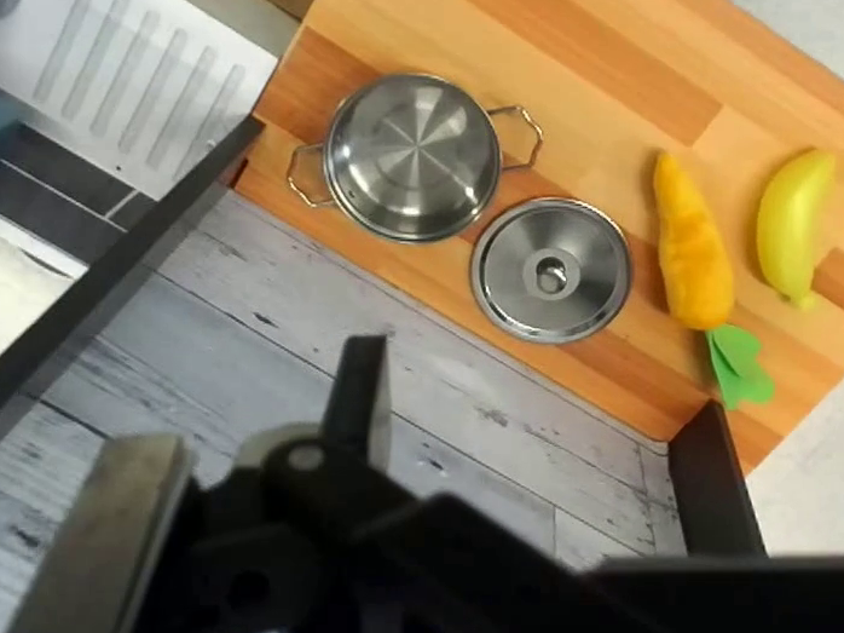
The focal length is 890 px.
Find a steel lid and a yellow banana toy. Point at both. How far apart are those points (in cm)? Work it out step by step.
Steel lid: pixel (550, 269), depth ≈ 54.1 cm
Yellow banana toy: pixel (796, 224), depth ≈ 49.8 cm
Gap across the image ≈ 13.7 cm
Depth gap = 54.1 − 49.8 = 4.3 cm
Straight-line distance = √(gap across the image² + depth gap²) = √(13.7² + 4.3²) = 14.4 cm
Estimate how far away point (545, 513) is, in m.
0.459
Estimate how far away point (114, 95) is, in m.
0.513
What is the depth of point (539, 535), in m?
0.441
